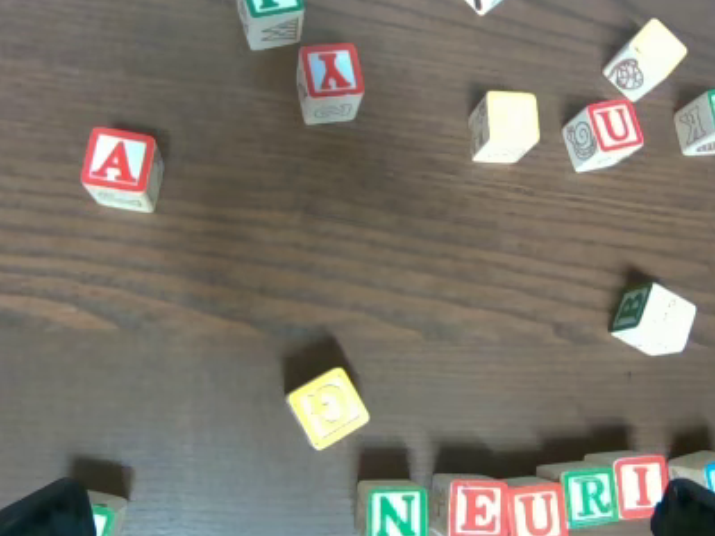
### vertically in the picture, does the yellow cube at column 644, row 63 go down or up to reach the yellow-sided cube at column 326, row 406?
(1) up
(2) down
2

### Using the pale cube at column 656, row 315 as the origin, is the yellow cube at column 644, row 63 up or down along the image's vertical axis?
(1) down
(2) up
2

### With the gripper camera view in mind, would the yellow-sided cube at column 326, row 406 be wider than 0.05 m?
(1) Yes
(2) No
2

